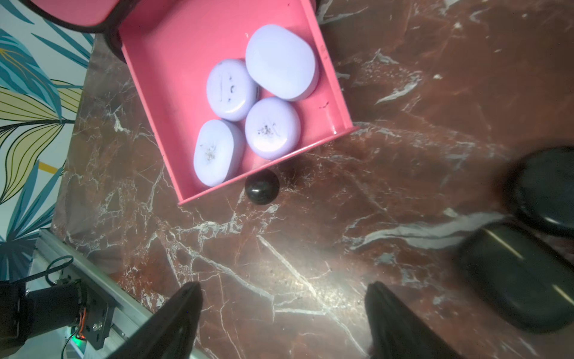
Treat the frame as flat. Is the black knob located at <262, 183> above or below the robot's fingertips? Above.
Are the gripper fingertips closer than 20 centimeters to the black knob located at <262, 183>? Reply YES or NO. YES.
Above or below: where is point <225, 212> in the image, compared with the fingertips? Above.
